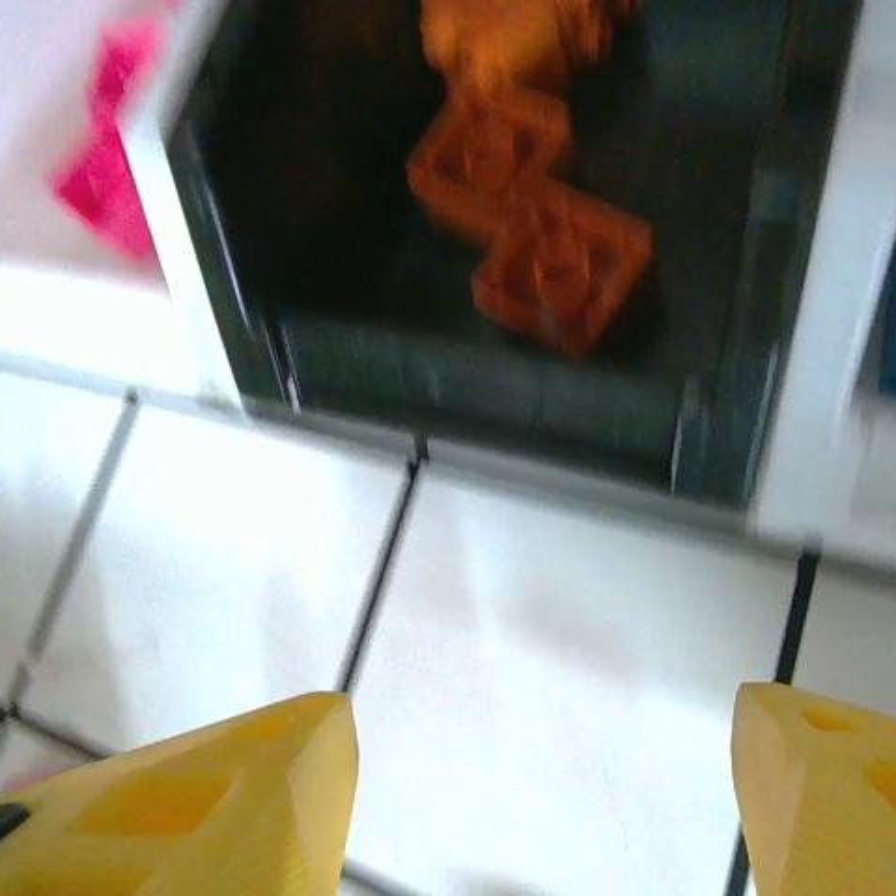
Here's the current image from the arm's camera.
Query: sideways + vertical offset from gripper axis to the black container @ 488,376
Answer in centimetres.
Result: 1.0 centimeters to the left, then 2.0 centimeters up
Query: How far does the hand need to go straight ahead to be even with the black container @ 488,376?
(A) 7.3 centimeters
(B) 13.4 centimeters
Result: A
